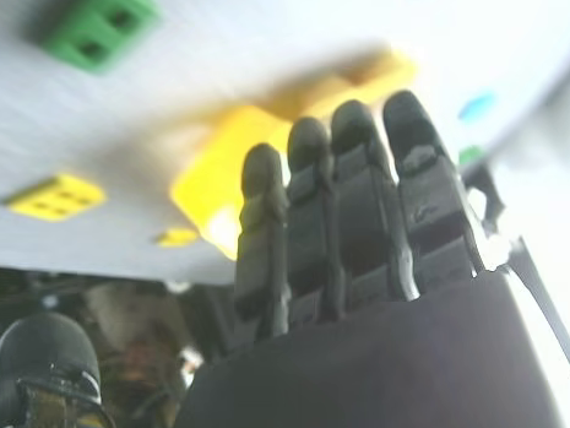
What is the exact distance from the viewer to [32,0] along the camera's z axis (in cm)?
14.3

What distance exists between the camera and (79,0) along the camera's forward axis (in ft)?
0.48

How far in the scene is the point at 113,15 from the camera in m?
0.15

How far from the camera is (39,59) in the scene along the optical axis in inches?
6.53

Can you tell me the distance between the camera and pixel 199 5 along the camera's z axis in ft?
0.57
